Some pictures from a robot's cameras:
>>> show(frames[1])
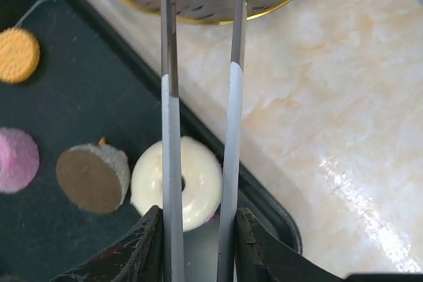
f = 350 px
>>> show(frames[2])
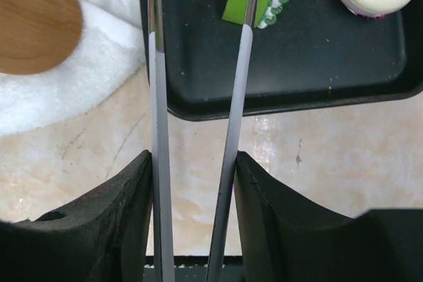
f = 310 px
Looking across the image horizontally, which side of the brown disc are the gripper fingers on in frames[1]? right
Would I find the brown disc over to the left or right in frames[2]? left
